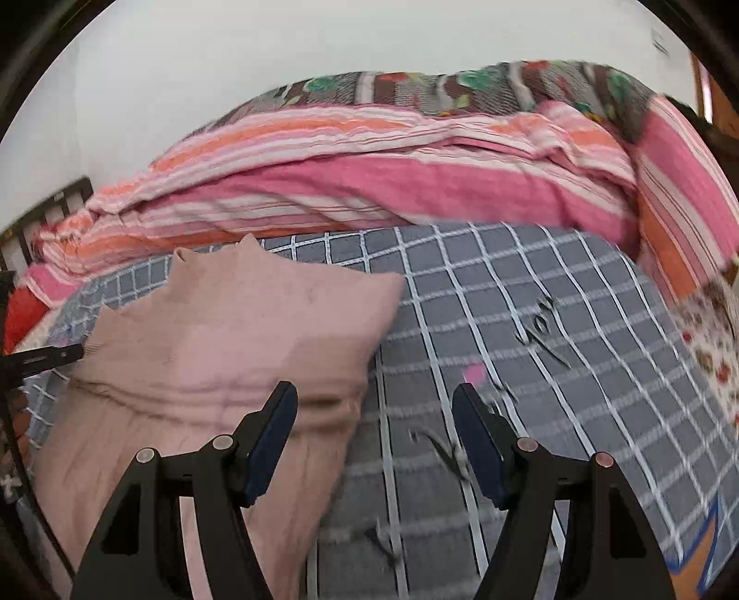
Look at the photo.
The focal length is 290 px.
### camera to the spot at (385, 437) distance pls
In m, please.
0.159 meters

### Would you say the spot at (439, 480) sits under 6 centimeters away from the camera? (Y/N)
N

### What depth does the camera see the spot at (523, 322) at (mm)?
229 millimeters

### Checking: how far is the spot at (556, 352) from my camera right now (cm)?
20.3 centimeters

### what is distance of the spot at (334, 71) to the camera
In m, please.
0.398 meters

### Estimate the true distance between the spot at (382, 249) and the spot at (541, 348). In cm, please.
19.5 centimeters

